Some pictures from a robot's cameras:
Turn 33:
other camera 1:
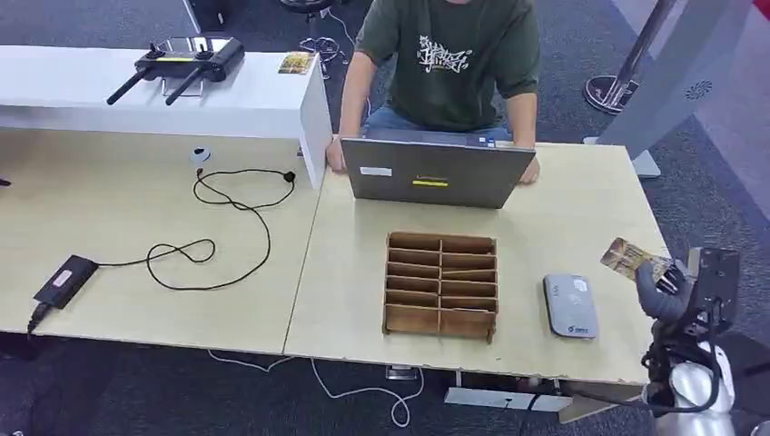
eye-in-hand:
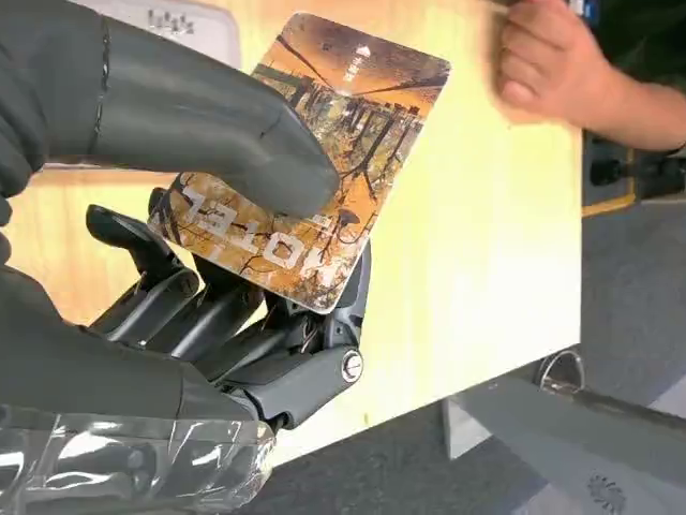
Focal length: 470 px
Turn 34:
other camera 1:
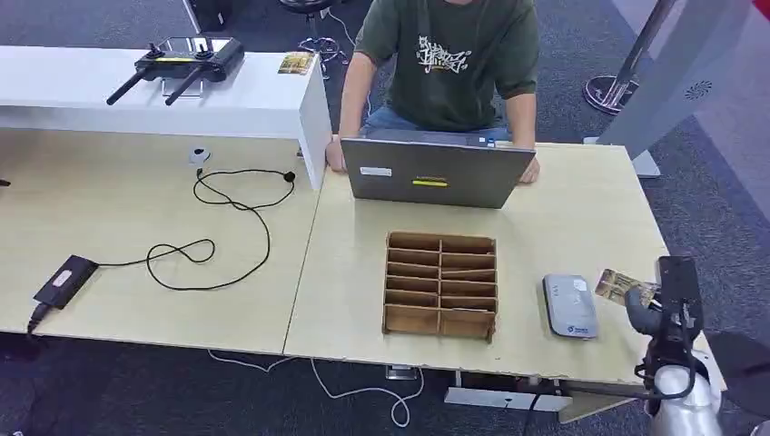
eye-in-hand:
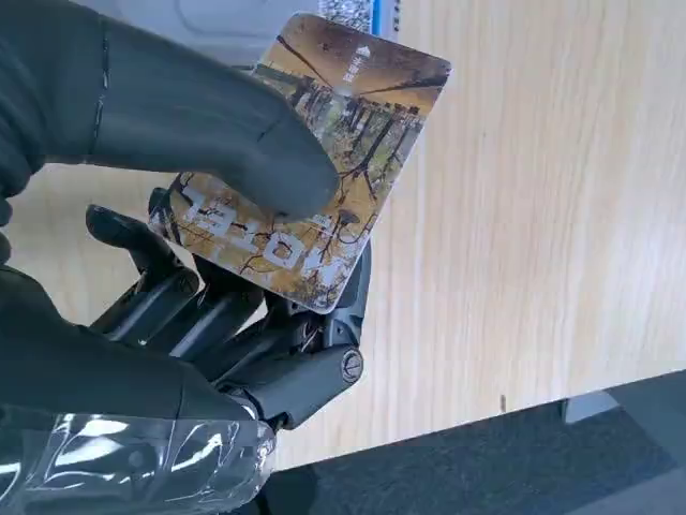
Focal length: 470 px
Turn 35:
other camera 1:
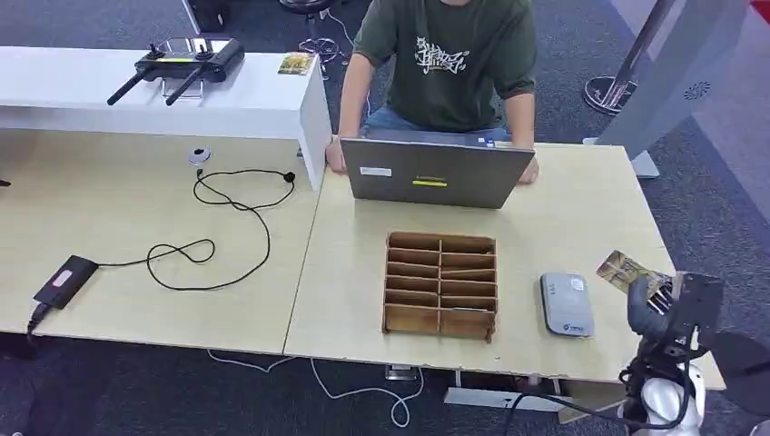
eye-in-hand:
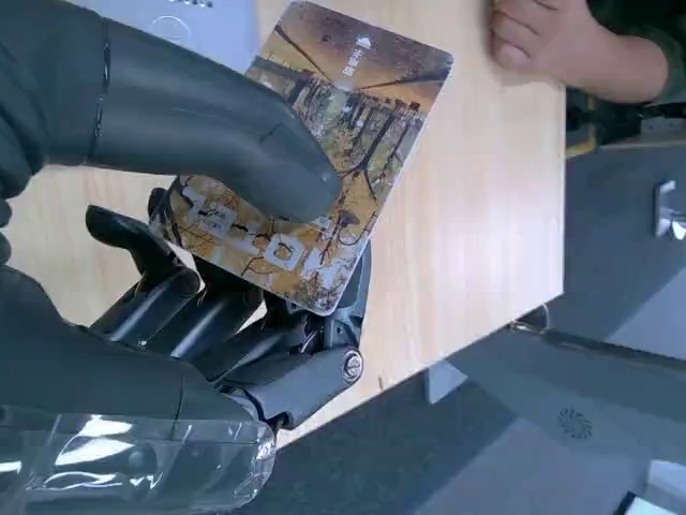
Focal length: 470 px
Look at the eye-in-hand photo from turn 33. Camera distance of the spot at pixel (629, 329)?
approximately 2.47 m

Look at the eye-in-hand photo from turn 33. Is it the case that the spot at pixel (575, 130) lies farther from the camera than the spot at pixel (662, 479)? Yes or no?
no

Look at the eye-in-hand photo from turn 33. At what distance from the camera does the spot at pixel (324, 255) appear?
approximately 0.12 m

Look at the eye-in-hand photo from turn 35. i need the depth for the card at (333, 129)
approximately 0.13 m

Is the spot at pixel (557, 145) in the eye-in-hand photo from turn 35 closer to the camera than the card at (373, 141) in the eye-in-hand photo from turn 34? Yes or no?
no

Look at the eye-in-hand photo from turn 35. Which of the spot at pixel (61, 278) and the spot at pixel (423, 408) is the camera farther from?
the spot at pixel (423, 408)

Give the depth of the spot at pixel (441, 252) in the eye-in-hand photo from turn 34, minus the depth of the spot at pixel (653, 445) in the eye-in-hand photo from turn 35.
-0.90 m

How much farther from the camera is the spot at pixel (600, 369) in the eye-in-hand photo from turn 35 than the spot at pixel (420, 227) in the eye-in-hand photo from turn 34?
1.08 m

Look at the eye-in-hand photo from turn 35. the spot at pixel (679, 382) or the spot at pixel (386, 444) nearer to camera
the spot at pixel (679, 382)

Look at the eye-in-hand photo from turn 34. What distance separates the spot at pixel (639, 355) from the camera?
approximately 0.36 m

